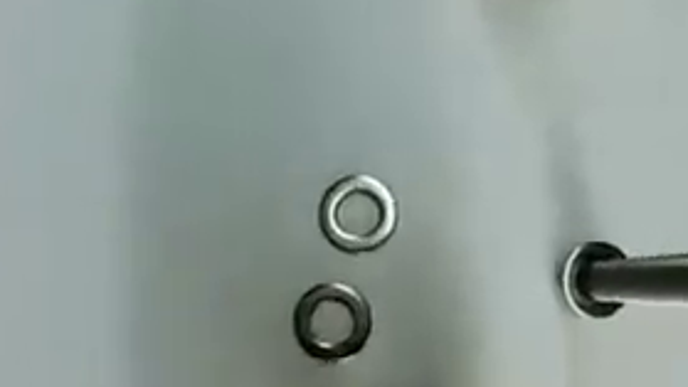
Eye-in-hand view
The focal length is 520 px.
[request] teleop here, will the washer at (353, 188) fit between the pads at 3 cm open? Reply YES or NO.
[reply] YES
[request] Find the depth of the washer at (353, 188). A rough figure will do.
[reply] around 13 cm
